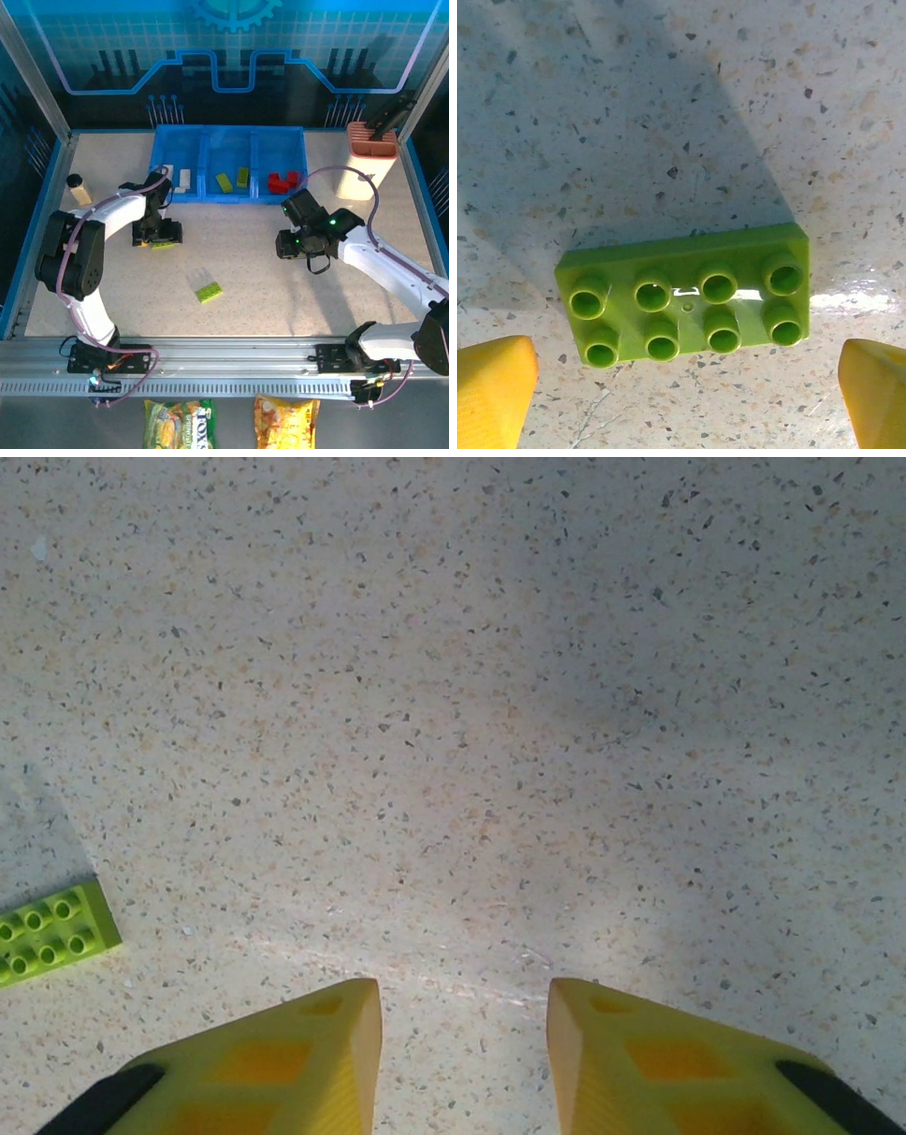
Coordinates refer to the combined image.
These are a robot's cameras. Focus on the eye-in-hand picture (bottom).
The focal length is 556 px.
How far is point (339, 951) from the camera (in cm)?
22.8
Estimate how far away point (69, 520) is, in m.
0.230
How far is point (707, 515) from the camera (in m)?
0.189
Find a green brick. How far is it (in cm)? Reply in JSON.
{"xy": [55, 933], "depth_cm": 24.0}
